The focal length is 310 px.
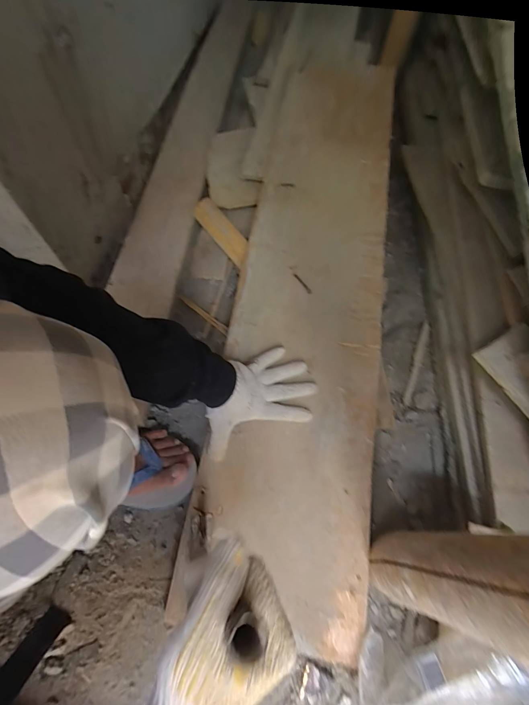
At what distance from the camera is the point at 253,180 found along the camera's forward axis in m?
0.626

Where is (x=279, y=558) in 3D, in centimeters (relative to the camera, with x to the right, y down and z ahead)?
(1.9, 27.3, 41.4)

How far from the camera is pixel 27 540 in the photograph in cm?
14.6

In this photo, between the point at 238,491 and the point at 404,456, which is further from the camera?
the point at 404,456

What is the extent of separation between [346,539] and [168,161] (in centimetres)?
71.6

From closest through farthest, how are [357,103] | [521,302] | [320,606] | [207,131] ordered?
[320,606]
[521,302]
[357,103]
[207,131]

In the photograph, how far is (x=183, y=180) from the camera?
0.666m

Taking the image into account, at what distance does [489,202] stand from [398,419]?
42.0 cm

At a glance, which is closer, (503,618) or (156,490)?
(503,618)

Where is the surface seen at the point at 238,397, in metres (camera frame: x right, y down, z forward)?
(-0.035, 0.061, 0.423)

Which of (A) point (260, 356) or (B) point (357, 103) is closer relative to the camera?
(A) point (260, 356)

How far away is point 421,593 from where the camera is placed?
0.282 m

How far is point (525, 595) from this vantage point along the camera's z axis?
169 mm

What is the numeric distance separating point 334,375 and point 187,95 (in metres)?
0.772

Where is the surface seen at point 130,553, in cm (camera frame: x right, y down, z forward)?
(-18.7, 28.0, 43.3)

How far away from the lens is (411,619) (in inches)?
15.76

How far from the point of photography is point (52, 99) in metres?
0.524

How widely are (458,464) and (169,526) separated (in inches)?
17.07

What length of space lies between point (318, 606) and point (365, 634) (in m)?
0.062

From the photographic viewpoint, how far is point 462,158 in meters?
0.577

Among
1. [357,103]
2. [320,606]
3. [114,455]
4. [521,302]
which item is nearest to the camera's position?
[114,455]

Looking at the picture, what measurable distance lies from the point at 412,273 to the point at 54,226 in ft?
2.194

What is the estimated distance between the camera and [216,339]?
0.575 metres
